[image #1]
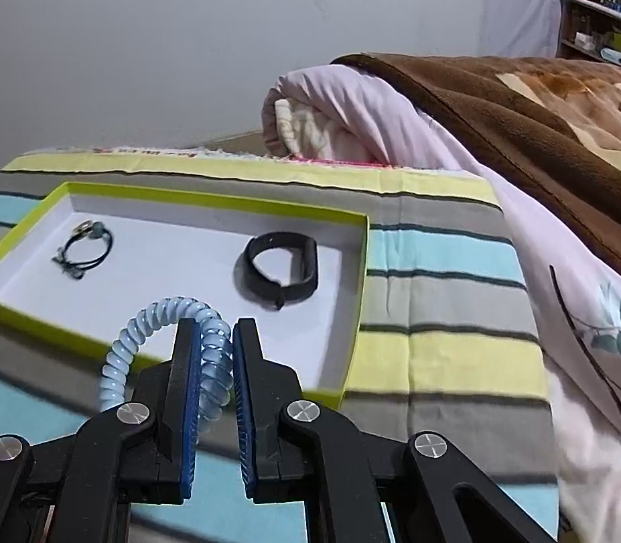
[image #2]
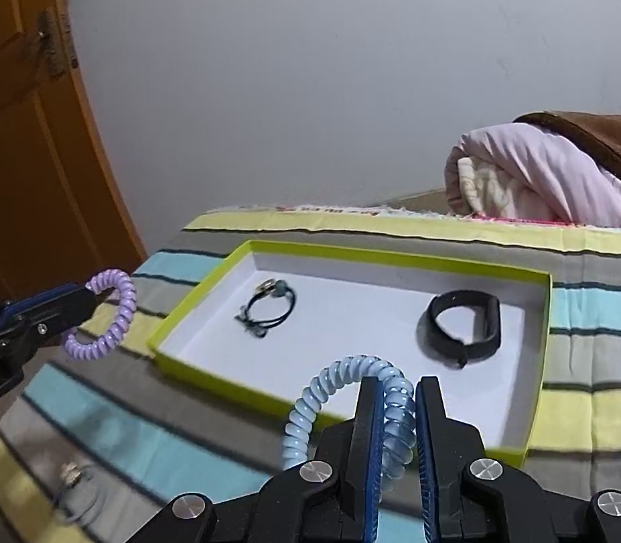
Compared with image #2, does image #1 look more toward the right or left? right
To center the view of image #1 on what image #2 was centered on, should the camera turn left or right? left
